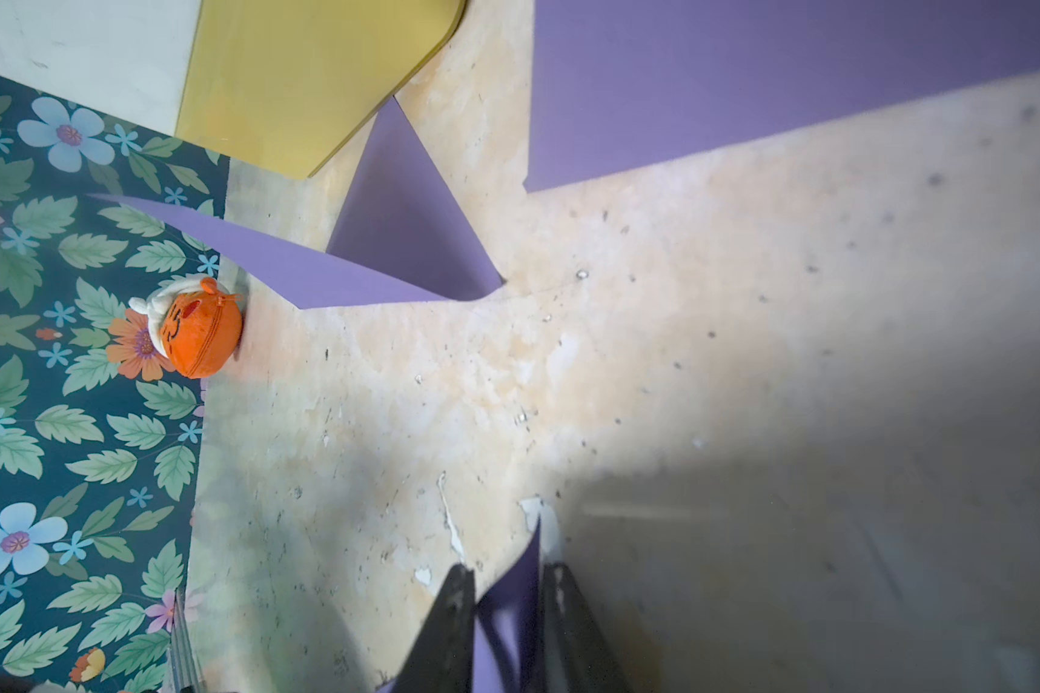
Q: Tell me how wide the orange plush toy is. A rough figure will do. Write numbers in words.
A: ten centimetres
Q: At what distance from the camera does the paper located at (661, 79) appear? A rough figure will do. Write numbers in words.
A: nine centimetres
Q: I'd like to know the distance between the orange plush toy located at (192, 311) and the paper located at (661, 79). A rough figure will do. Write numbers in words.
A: forty-five centimetres
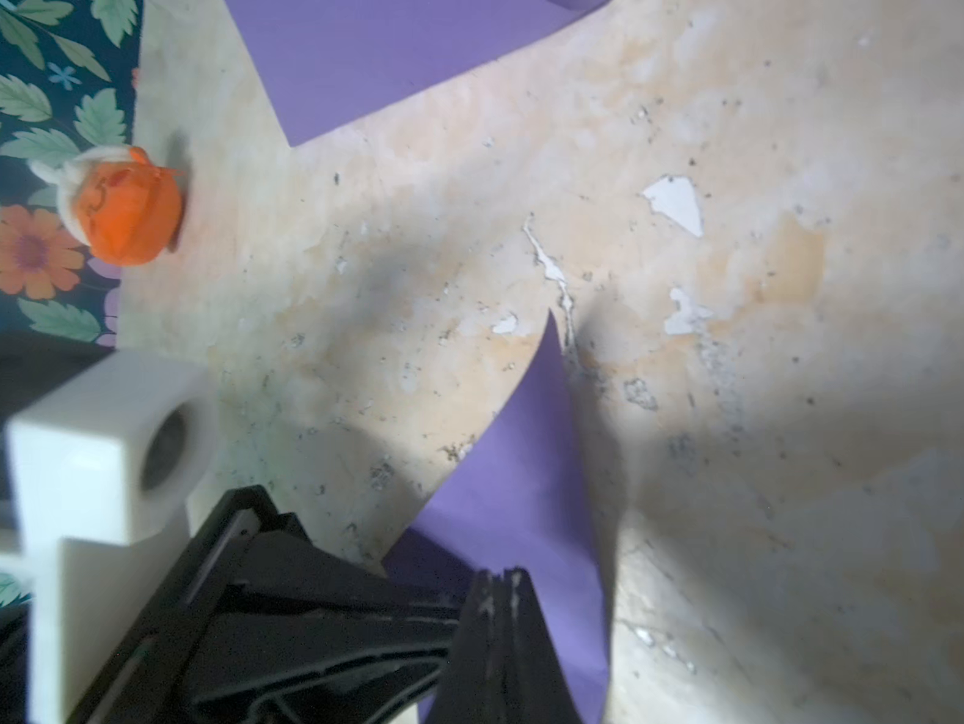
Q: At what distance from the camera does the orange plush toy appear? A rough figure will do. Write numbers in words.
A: thirty-three centimetres
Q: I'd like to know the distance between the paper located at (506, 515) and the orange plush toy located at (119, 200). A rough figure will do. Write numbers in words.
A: forty centimetres
